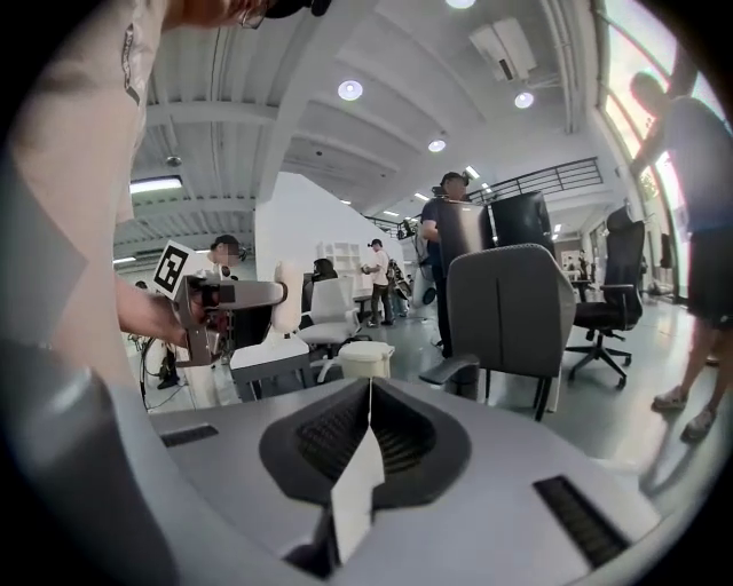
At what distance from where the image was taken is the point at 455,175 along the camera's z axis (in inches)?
45.65

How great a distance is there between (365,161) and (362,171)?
0.568 meters

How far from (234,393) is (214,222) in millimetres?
3463

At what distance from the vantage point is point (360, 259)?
4238 millimetres

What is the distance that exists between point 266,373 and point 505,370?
103.5 centimetres

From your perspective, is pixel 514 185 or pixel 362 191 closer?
pixel 514 185

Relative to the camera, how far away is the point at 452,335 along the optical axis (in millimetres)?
619

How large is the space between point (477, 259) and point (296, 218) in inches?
147.70

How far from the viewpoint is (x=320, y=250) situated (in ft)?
11.992

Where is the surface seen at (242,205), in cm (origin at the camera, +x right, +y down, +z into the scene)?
(-224.6, -157.3, 243.1)

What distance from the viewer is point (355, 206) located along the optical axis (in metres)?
7.934

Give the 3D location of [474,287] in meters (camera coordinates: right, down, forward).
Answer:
(0.337, -0.021, 0.502)

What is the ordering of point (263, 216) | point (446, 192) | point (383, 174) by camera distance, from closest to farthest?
point (446, 192), point (263, 216), point (383, 174)

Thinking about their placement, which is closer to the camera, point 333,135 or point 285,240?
point 285,240

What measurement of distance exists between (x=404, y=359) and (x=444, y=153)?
270.81 inches

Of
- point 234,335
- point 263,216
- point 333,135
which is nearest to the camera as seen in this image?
point 234,335

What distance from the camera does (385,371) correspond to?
0.964 m

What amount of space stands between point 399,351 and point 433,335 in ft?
2.187

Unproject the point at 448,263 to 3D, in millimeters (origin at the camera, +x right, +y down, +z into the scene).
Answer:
(449, -175, 923)

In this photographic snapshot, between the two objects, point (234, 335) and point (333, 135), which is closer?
point (234, 335)

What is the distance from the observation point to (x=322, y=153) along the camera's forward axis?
15.991 feet

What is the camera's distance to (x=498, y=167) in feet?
12.762

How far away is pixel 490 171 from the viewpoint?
13.522 feet
